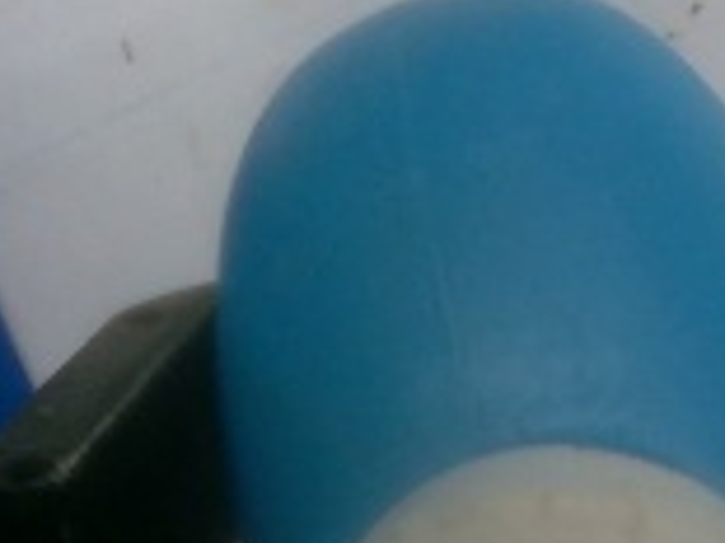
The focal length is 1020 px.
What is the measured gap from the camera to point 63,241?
259 mm

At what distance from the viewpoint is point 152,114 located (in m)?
0.249

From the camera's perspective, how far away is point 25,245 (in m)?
0.261

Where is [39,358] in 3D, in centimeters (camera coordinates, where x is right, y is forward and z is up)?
(-7.8, 26.3, -2.2)

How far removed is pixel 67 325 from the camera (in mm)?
261

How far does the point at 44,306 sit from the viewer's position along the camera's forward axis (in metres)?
0.262

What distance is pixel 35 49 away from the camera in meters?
0.254

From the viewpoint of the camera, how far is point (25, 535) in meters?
0.073

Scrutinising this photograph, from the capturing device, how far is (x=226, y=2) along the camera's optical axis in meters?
0.241

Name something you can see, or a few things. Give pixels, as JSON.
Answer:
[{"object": "blue bottle", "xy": [544, 334]}]
